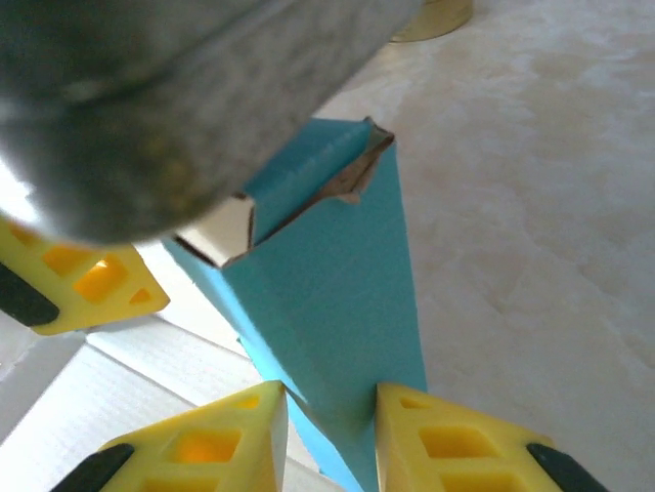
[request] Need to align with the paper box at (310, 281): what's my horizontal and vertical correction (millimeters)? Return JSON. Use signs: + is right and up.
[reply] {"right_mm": -3, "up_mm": 40}
